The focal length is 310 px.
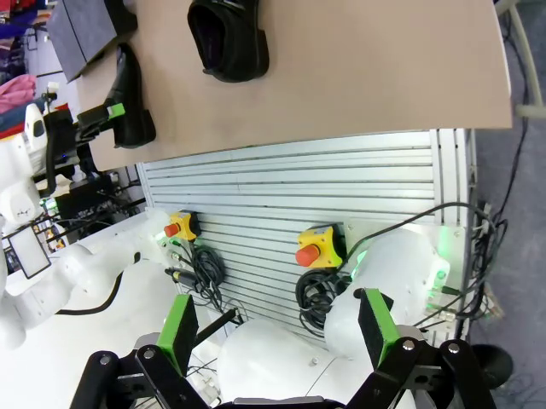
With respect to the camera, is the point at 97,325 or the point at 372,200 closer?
the point at 372,200

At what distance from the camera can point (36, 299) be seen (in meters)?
0.64

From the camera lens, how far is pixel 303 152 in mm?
629

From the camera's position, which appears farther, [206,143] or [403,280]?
[206,143]

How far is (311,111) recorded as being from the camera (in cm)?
43.3

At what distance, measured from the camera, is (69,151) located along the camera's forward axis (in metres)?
0.52

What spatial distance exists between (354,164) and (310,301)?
1.165ft

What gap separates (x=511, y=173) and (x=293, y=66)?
1.03m

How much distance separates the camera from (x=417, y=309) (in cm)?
44.3

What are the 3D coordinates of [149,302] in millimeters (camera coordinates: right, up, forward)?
(-650, -478, 1507)

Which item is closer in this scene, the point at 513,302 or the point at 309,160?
the point at 309,160

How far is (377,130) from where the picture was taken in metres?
0.39

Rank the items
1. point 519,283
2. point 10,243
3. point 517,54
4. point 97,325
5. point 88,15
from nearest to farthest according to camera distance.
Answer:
point 88,15
point 517,54
point 10,243
point 519,283
point 97,325

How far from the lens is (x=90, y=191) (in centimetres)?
276.6

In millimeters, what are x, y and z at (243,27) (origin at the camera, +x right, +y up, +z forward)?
(-41, 256, 379)

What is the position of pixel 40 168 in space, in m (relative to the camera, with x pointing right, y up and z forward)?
(-0.452, 0.084, 0.480)

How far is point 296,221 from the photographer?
2.336 feet

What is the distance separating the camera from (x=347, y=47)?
362 mm

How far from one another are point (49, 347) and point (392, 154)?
1552 mm

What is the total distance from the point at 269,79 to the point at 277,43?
0.06 metres

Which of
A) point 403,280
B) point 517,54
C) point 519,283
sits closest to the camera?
point 403,280

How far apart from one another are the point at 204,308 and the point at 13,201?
83.9 centimetres

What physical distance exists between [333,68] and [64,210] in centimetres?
299.2
